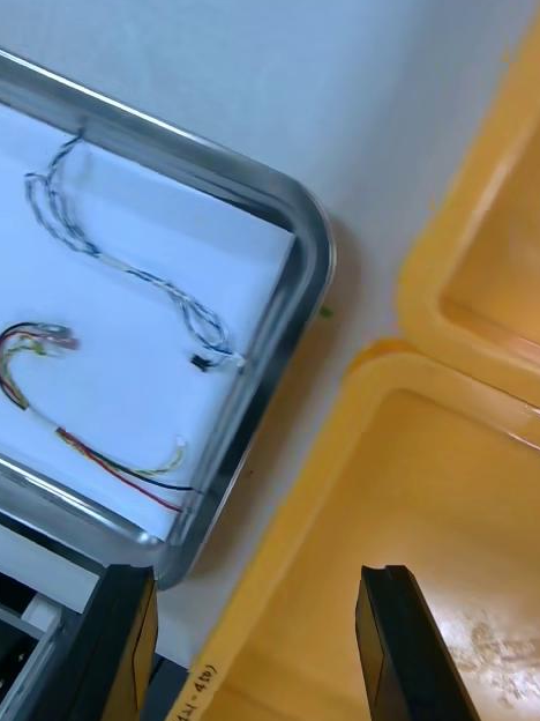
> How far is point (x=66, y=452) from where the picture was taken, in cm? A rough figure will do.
~30 centimetres
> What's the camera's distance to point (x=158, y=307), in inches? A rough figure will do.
~10 inches
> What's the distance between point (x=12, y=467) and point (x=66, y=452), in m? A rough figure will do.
~0.04 metres
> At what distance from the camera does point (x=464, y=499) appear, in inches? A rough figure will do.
~10 inches
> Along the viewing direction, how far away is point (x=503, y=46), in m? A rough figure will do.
~0.20 metres
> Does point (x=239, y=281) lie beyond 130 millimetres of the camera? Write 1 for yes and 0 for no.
1
